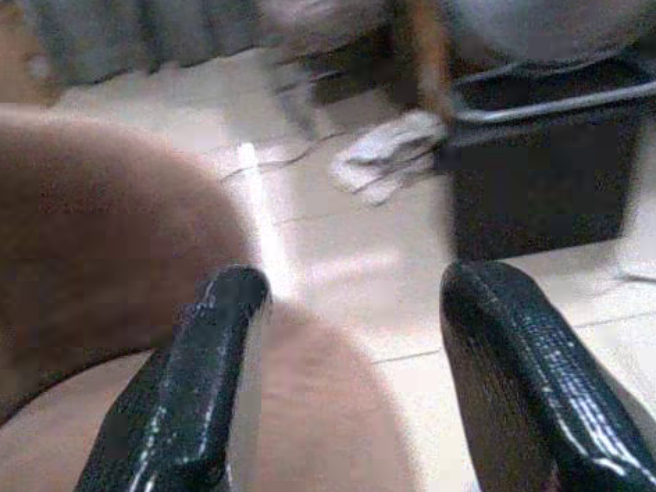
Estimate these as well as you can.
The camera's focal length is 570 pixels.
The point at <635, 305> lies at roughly 107 cm from the camera.
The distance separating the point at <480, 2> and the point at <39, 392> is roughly 93 cm.
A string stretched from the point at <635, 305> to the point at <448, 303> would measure 113 cm.
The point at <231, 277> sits 9 cm from the camera.
